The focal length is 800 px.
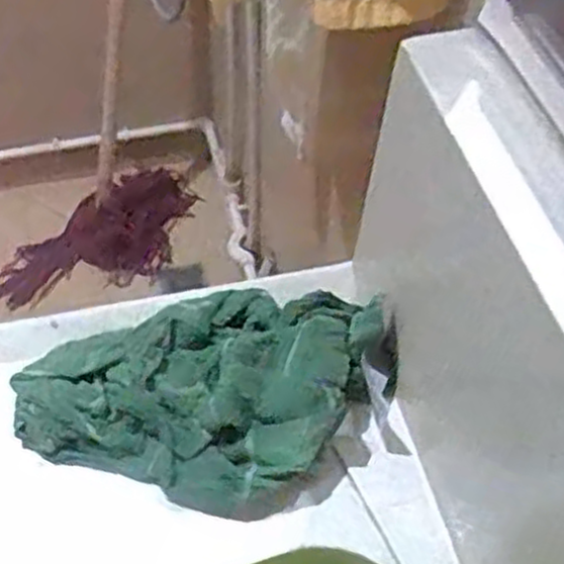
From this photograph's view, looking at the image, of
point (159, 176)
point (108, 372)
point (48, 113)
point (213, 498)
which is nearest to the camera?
point (213, 498)

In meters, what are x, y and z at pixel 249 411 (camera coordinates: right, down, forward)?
(-0.021, 0.082, 0.495)

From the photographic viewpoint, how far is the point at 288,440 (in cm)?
48.3

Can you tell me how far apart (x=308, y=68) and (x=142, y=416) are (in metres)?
0.29

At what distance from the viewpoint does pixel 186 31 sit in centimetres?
160.6

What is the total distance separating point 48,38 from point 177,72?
0.26m

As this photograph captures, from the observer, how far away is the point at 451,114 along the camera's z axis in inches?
16.94

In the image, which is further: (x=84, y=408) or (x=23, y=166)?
(x=23, y=166)

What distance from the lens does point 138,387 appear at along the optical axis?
1.715ft

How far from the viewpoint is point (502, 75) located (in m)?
0.45

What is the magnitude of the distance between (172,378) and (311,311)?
103 millimetres

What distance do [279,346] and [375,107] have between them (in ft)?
0.64

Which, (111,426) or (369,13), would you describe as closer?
(111,426)

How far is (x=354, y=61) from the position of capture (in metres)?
0.59

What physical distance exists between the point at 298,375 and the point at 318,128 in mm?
263

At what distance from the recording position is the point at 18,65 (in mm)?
1656

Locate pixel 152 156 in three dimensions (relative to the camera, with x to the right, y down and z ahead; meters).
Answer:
(-0.303, -0.284, 1.890)

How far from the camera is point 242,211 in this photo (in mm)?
1565

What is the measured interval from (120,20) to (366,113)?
1.08 meters

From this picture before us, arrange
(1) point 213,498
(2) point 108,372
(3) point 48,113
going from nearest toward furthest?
(1) point 213,498, (2) point 108,372, (3) point 48,113

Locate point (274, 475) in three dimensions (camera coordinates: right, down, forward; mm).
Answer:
(-4, 118, 476)

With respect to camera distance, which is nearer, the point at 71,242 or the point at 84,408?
the point at 84,408

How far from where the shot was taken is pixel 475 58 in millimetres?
465
